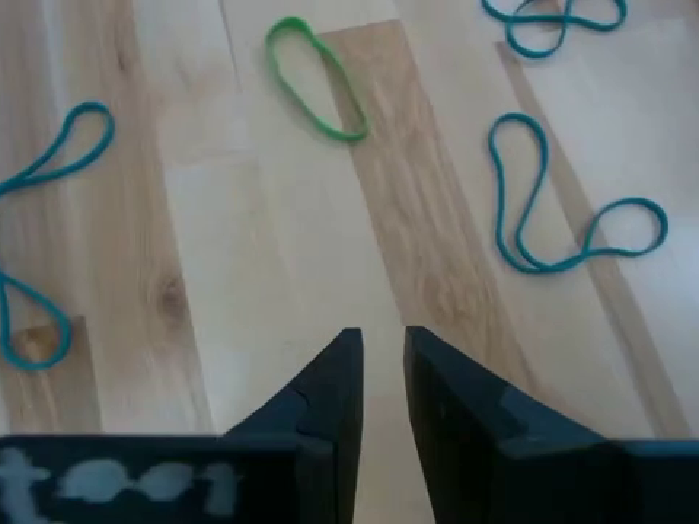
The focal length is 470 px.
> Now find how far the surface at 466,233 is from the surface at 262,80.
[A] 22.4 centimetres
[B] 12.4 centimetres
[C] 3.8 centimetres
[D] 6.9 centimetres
B
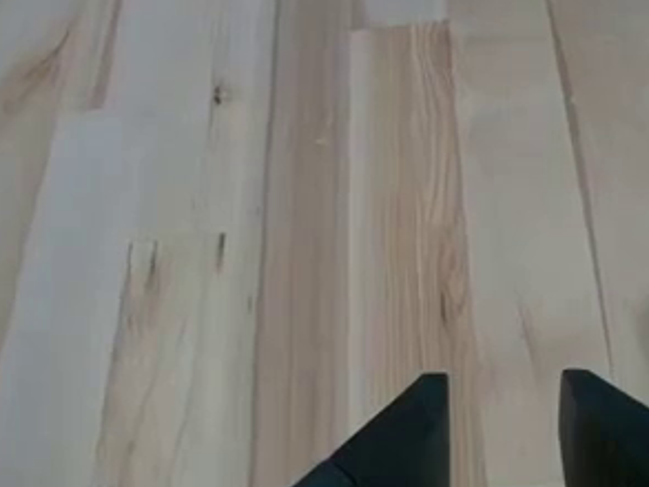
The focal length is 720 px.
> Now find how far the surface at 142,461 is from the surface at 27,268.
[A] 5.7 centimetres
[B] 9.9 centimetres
B
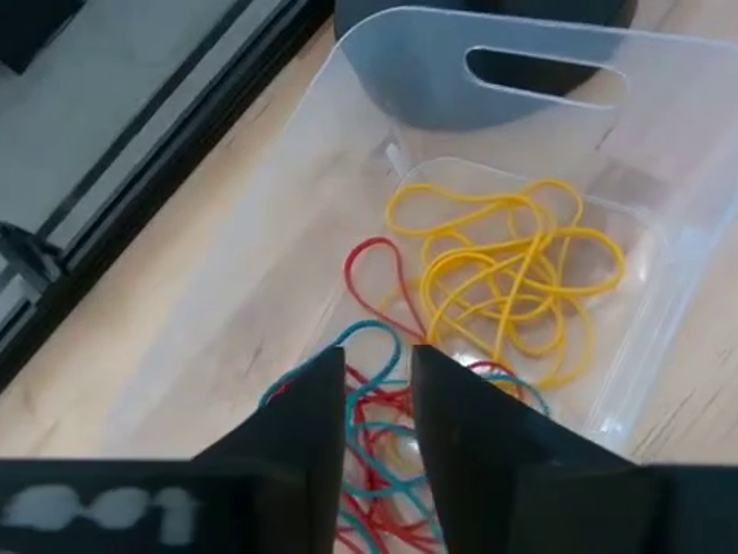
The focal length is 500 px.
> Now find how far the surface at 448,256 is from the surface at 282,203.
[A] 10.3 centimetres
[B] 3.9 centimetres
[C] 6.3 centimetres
A
